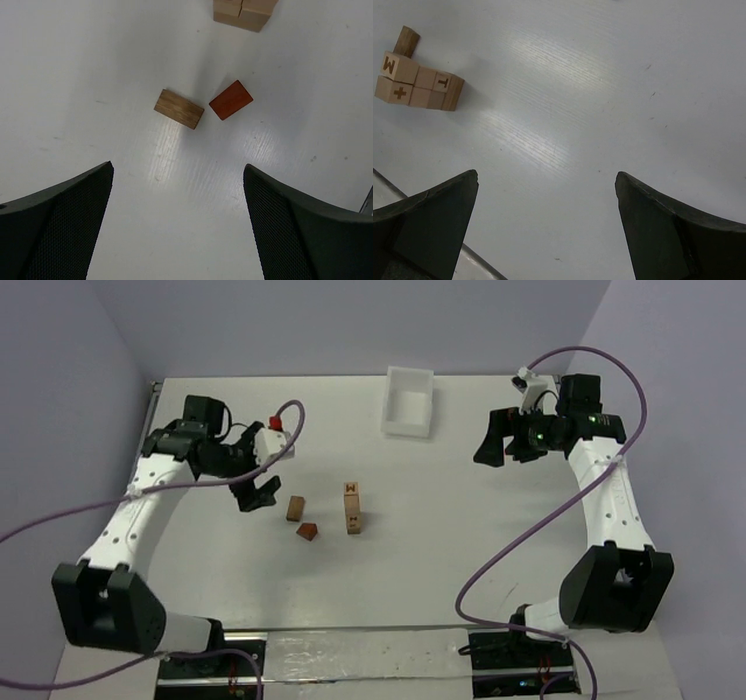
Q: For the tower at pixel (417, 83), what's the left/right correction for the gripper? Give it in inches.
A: Estimate: 7.4 inches left.
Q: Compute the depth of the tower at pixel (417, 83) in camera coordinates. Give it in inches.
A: 13.2 inches.
